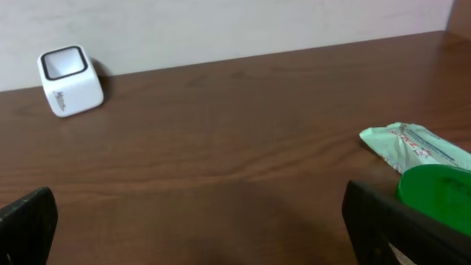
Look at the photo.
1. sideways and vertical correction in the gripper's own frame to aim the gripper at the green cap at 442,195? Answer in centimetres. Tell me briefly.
Go 16.2 centimeters right and 5.9 centimeters down.
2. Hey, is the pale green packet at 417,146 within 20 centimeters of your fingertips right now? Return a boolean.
false
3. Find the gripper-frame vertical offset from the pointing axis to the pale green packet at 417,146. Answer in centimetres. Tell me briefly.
The gripper should go 8.7 centimeters down.
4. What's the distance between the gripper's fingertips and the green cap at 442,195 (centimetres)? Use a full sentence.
The distance from the fingertips to the green cap at 442,195 is 18.7 centimeters.
